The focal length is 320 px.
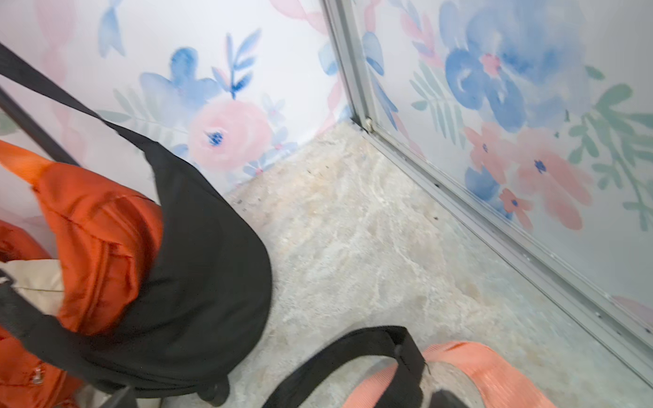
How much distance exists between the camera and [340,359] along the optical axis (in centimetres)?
31.2

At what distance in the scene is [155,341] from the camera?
306 millimetres

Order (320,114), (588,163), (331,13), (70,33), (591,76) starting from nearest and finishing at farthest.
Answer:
(591,76) < (588,163) < (70,33) < (331,13) < (320,114)

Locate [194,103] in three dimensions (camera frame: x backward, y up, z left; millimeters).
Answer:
(-499, 150, 216)

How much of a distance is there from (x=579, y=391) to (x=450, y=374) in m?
0.09

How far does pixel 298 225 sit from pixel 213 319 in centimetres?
17.8

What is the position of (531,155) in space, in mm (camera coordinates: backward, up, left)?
(-327, 41, -189)

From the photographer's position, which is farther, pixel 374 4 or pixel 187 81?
pixel 187 81

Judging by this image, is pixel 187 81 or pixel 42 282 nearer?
pixel 42 282

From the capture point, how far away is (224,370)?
0.32 m

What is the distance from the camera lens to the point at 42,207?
24.0cm

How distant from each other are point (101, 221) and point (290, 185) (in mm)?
302

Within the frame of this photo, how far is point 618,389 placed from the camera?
25.4 centimetres

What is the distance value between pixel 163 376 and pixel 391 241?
28.6 cm

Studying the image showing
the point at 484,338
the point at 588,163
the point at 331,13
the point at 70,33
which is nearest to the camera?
the point at 588,163

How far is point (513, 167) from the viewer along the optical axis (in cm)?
35.9

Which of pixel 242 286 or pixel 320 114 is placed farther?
pixel 320 114

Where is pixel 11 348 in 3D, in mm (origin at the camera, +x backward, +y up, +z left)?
(-298, -149, 350)

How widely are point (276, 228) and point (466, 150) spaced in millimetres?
271

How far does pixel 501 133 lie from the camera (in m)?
0.35

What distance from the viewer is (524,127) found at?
31.9 cm

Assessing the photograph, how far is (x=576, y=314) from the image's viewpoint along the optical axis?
0.30 meters

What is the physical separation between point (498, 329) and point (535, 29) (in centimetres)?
23.0
